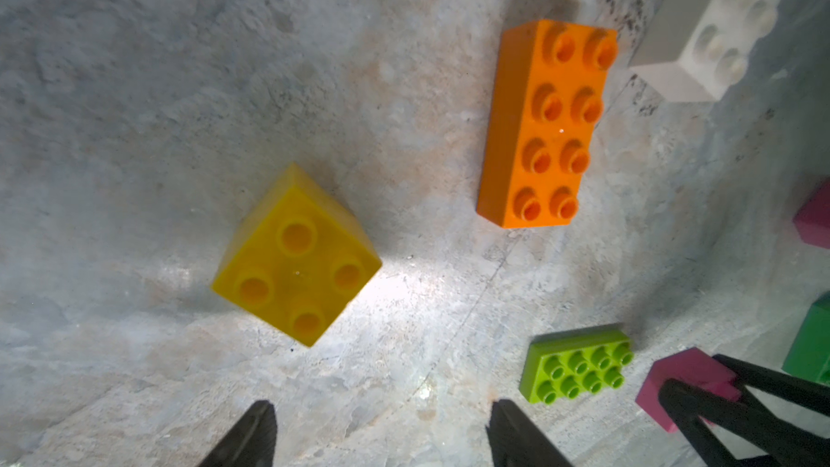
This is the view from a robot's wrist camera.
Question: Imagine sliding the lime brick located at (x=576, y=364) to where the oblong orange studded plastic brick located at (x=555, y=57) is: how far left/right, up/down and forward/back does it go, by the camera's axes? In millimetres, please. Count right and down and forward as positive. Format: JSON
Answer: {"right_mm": -52, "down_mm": -116, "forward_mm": -73}

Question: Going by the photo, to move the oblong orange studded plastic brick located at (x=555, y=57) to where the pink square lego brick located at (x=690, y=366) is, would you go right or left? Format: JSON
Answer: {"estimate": "right"}

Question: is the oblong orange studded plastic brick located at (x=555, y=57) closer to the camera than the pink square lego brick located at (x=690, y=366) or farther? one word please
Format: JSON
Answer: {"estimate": "closer"}

